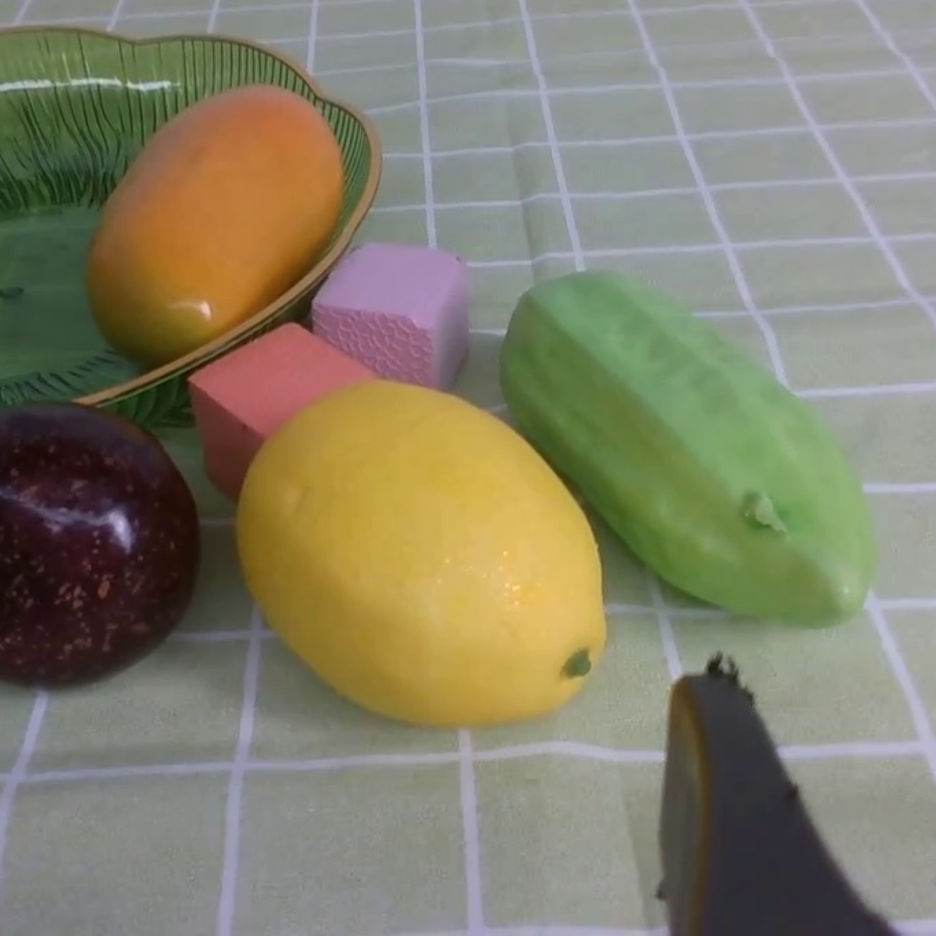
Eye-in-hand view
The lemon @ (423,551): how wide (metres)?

I'd say 0.088 m.

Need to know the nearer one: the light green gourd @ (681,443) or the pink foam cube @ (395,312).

The light green gourd, by the look of it.

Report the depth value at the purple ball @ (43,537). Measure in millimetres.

About 270 mm from the camera.

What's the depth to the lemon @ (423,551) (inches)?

Approximately 10.0 in.

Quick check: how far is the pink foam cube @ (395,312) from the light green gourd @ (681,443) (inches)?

Looks like 3.7 in.

